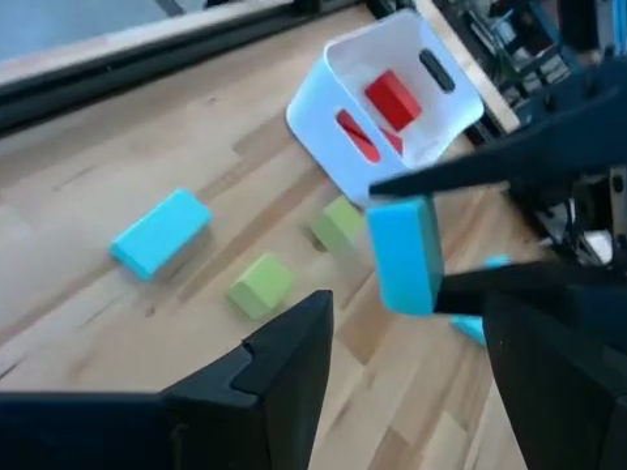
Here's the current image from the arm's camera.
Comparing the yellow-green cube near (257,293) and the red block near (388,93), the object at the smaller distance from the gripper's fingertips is the yellow-green cube.
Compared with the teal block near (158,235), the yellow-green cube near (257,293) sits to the right in the photo.
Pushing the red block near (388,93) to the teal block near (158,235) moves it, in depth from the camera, closer
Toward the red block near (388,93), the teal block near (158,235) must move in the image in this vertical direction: up.
